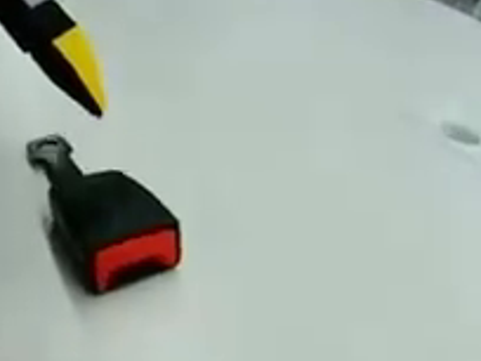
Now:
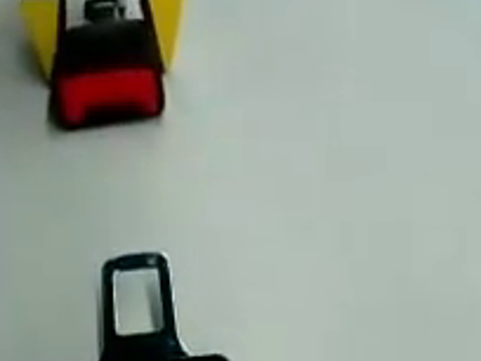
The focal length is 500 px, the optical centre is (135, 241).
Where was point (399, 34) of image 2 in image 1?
[339, 156]
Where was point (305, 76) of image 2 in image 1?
[272, 217]
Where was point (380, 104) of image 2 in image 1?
[342, 238]
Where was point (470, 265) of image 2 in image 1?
out of view
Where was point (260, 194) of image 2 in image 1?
[269, 346]
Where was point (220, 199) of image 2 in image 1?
[237, 355]
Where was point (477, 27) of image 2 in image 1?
[401, 134]
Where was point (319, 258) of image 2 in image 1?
out of view
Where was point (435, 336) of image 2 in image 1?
out of view
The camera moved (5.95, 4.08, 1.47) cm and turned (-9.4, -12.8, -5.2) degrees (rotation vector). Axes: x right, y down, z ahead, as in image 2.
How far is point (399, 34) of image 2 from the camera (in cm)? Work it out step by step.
In image 1: (339, 156)
Lens distortion: too large to triangulate
Estimated depth ~ 29.1 cm
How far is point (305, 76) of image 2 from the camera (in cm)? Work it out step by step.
In image 1: (272, 217)
Lens distortion: too large to triangulate
Estimated depth ~ 26.0 cm
